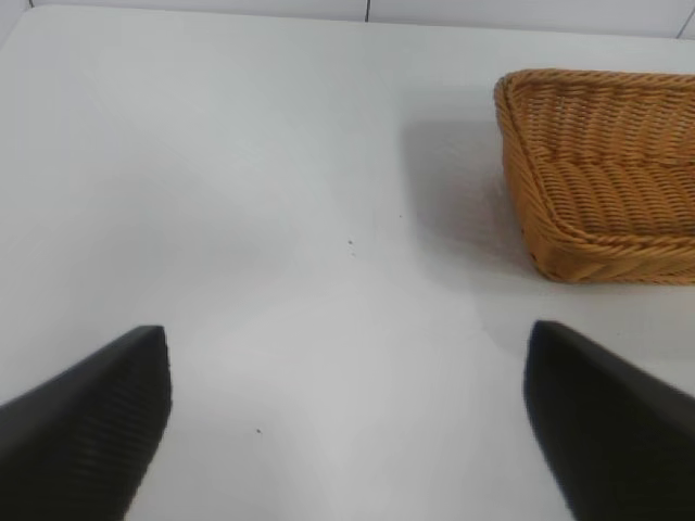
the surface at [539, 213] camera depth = 394 mm
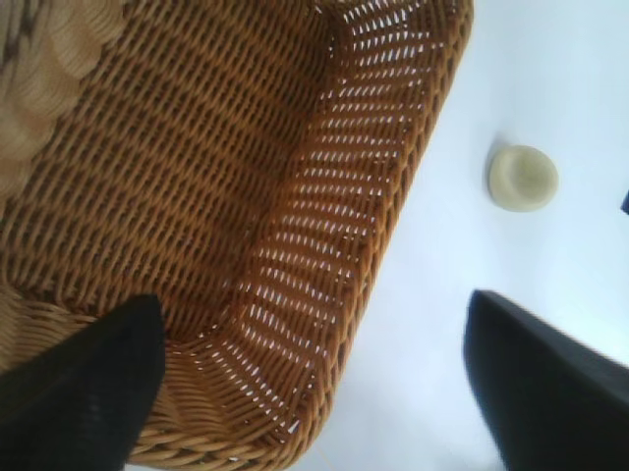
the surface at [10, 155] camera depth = 204 mm
